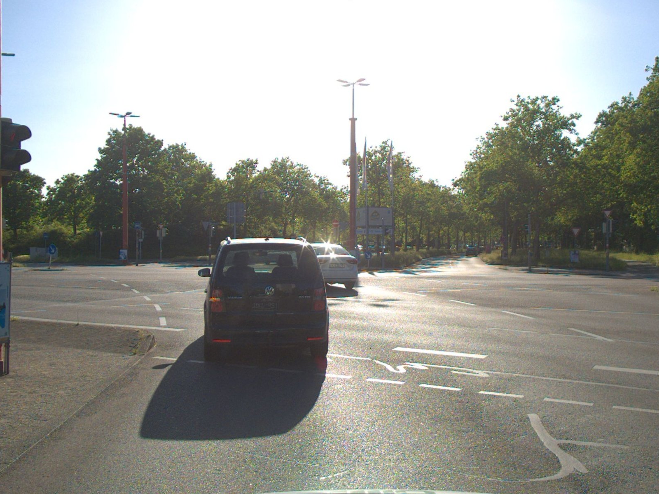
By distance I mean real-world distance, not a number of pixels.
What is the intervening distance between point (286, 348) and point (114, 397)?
2.34 m

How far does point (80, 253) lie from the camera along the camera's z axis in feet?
245

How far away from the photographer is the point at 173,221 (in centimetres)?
7540

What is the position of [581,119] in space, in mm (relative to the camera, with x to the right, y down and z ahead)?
(21667, -10483, 56563)

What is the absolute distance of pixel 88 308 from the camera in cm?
1658

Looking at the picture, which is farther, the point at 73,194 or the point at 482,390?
the point at 73,194

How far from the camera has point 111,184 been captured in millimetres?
72824

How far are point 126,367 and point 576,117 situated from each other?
5529cm

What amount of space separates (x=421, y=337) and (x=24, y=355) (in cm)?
607

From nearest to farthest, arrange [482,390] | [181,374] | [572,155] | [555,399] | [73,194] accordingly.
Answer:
[555,399], [482,390], [181,374], [572,155], [73,194]

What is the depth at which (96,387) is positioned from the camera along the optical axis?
286 inches

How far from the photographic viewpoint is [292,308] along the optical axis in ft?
27.3

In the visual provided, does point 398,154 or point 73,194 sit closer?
point 398,154

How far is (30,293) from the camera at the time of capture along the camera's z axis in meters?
21.2

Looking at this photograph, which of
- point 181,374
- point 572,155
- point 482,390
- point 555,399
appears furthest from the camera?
point 572,155

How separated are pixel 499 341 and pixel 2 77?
7.89m

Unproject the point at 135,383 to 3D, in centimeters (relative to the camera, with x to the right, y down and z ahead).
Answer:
(-217, 146, 753)

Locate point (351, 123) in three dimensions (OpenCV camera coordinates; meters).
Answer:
(1.58, -8.32, 47.00)

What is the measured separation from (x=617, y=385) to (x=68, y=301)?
604 inches

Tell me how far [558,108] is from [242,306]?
53.9 m

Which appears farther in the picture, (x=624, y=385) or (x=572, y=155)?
(x=572, y=155)

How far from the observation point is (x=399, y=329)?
12013 mm

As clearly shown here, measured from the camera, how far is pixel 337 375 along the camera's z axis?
7995mm
